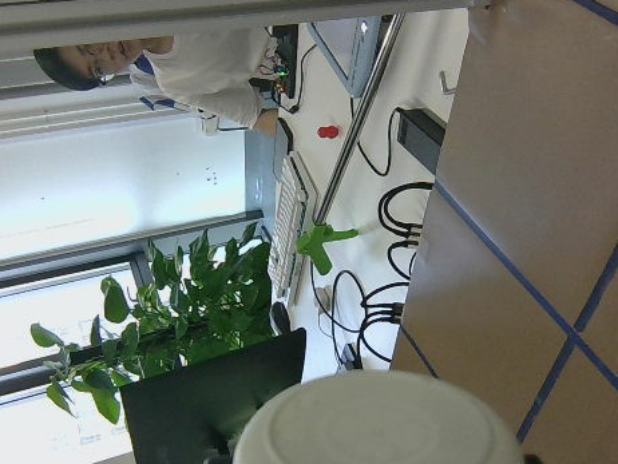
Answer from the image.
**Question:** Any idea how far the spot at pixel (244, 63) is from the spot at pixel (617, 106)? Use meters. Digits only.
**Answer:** 1.254

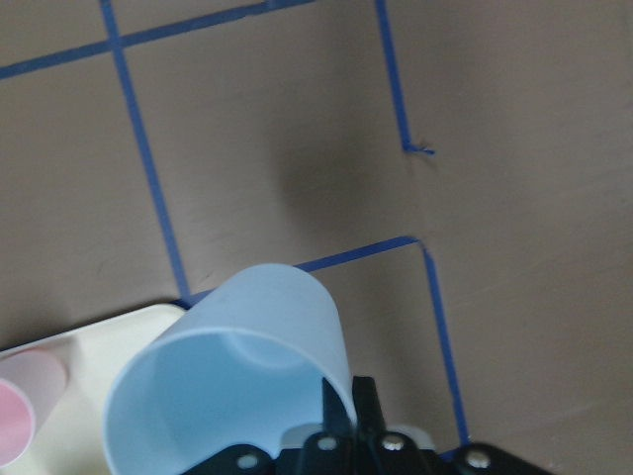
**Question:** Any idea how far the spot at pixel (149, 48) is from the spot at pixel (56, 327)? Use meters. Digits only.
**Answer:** 0.273

